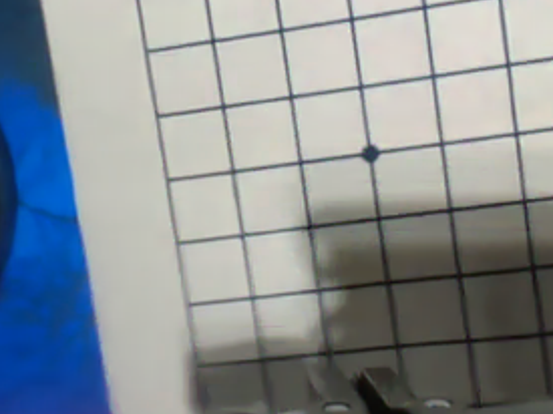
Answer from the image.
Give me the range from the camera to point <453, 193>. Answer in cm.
31.2

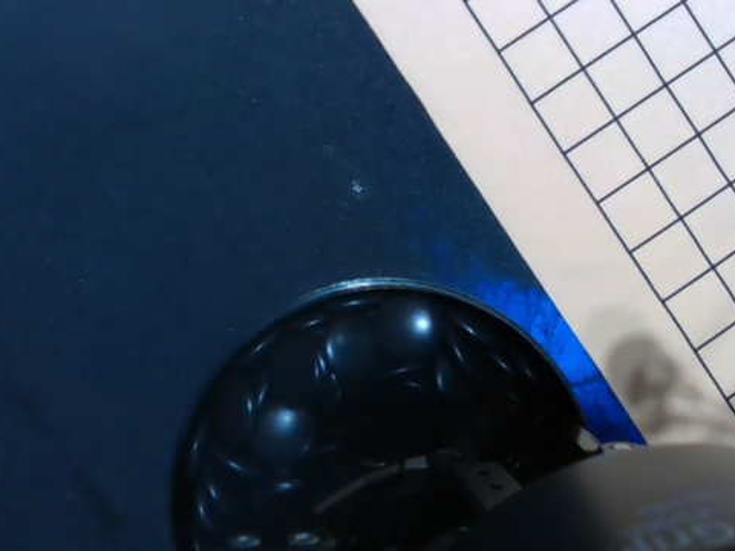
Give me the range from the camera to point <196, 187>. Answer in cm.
25.5

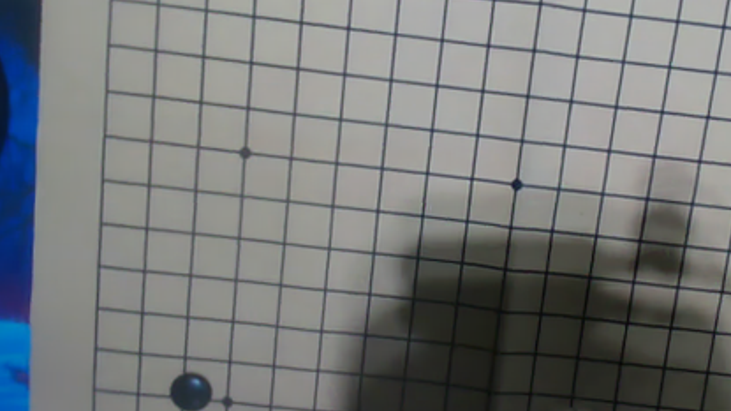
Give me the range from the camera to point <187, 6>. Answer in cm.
41.3

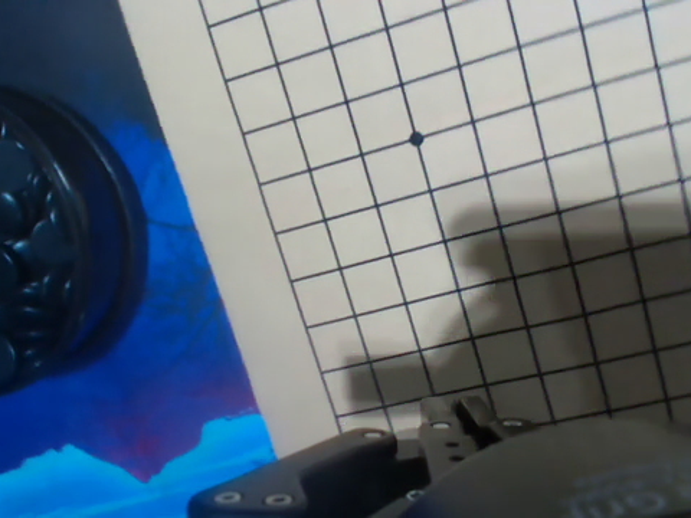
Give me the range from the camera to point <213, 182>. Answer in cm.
28.8

